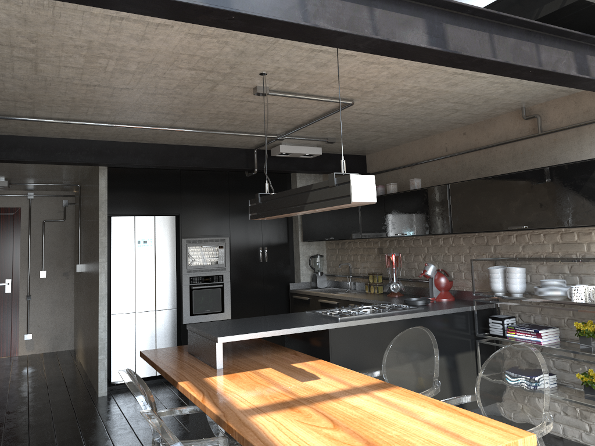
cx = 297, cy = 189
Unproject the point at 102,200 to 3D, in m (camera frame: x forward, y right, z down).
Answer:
(5.53, -2.09, 0.11)

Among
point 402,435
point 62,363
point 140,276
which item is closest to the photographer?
point 402,435

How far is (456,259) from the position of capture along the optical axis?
469cm

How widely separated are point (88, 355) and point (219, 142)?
3.24 meters

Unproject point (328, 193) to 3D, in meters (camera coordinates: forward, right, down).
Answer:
(2.22, 0.13, 0.02)

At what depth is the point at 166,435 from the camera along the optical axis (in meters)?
1.60

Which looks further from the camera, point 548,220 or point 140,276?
point 140,276

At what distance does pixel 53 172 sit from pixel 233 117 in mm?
3438

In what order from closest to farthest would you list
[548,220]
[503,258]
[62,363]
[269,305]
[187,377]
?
[187,377] → [548,220] → [503,258] → [269,305] → [62,363]

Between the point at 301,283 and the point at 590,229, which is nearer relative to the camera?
the point at 590,229

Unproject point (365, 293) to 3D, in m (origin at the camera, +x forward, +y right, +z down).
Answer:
(5.52, 0.73, 1.12)

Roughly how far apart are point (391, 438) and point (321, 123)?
284 cm

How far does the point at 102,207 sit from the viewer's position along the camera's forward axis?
552cm

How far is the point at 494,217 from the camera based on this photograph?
3844 mm

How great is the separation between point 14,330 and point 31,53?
6.46 m

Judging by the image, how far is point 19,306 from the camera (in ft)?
25.4

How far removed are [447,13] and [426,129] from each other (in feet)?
8.08

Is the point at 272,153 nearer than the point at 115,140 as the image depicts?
No

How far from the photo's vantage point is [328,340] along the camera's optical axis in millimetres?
3511

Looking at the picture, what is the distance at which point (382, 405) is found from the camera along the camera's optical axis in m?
2.32

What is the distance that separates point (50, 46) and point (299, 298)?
14.3 feet

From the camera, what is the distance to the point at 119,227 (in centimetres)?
570

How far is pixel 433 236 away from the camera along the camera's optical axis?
4.97 metres
